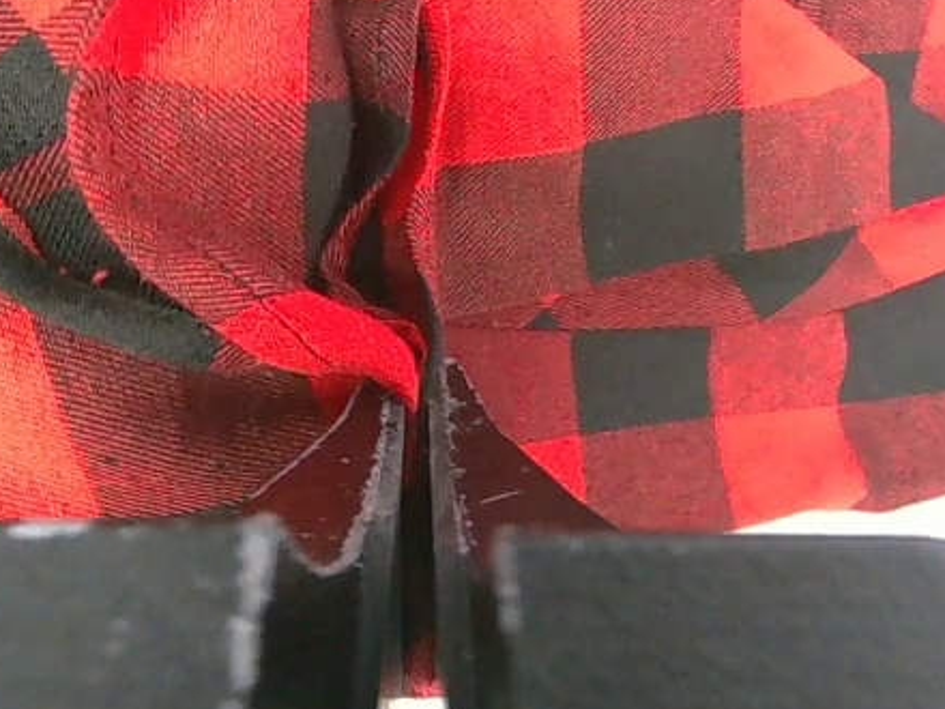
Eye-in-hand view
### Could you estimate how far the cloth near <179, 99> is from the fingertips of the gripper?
Looks like 60 mm.

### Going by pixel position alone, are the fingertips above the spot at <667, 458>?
Yes.

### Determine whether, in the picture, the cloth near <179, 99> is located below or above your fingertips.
The cloth near <179, 99> appears above the fingertips in the picture.

